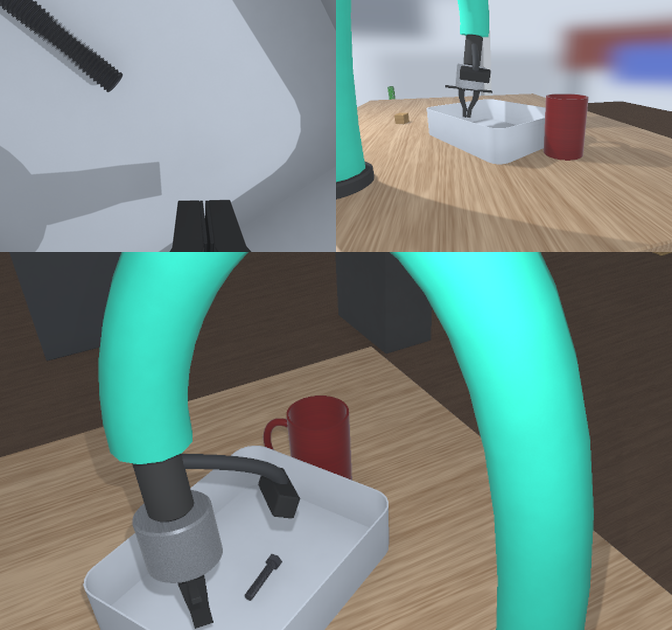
Estimate, in the real 3D scene, the distance from the bolt near x=51, y=30 to the bin near x=180, y=120. Answer in cm. Answer: around 6.6 centimetres
the depth at the spot at x=207, y=190 (cm)? Answer: around 16.8 centimetres
Order the bin near x=180, y=120 and the bolt near x=51, y=30 by distance to the camera: which is closest? Answer: the bolt
Estimate the camera's range to the spot at x=178, y=58. Answer in cm. Answer: around 13.6 centimetres
